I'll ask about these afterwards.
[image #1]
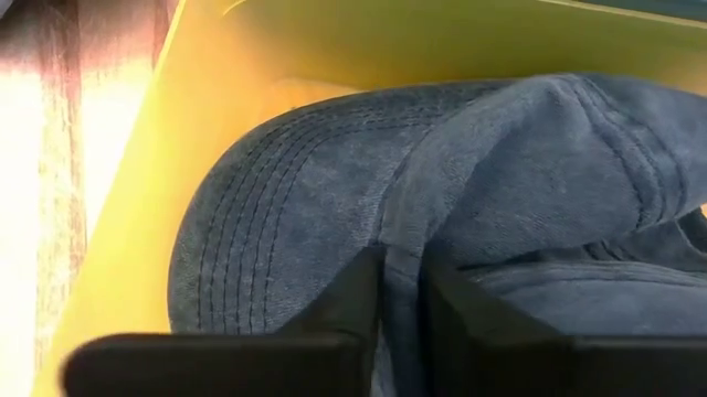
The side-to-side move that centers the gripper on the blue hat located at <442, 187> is 0.012 metres right.
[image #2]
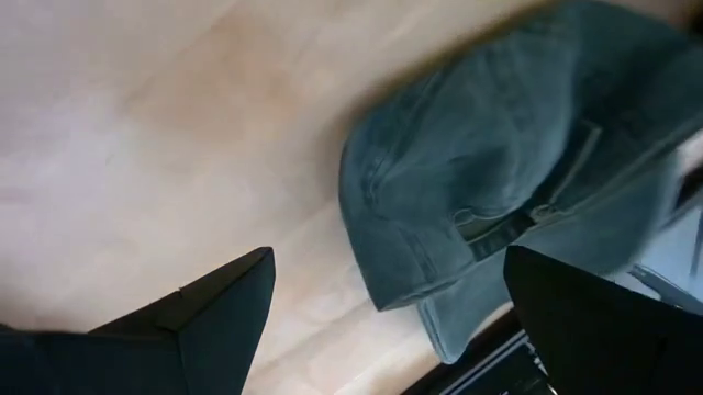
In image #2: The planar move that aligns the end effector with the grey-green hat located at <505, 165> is 0.064 metres right and 0.012 metres up.
